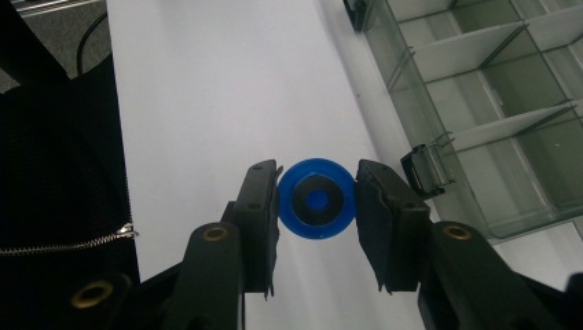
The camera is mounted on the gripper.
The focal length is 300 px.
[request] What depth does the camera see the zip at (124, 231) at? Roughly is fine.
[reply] 23 centimetres
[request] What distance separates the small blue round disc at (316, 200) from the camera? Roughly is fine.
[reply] 10 centimetres
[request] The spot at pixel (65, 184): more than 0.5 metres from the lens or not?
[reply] nope
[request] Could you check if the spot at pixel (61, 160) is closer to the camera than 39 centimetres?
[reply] yep
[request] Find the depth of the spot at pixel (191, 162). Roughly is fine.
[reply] 18 centimetres
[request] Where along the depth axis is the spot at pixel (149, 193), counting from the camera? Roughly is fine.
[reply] 18 centimetres
